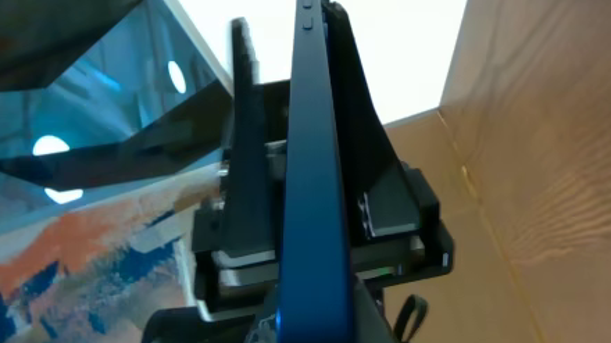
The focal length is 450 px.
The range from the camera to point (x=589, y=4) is 14.8 inches.
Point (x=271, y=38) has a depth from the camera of 22.7 inches.
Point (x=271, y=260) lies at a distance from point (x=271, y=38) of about 18.4 inches.
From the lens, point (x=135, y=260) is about 37.0 inches away.
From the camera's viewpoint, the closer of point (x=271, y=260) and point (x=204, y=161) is point (x=271, y=260).
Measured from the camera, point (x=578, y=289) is 23.0 inches away.
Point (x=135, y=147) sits 35.6 inches from the camera.
